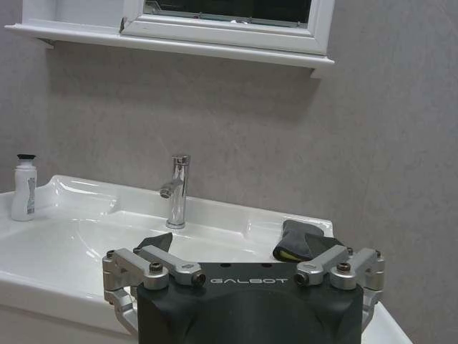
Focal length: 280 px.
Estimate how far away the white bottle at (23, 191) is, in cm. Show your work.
True span ≈ 14.4 cm
Edges: (22, 220), (26, 155)
Apparent span = √((26 - 22)² + (220 - 155)²) = 65 px
Depth = focal length · true span / apparent span = 280 · 14.4 / 65 = 62.0 cm
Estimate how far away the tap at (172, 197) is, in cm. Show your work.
True span ≈ 19.1 cm
Edges: (170, 227), (176, 155)
Apparent span = √((176 - 170)² + (227 - 155)²) = 72 px
Depth = focal length · true span / apparent span = 280 · 19.1 / 72 = 74.3 cm
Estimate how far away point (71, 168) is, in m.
0.830
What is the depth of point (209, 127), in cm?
76.4
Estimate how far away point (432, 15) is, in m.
0.671
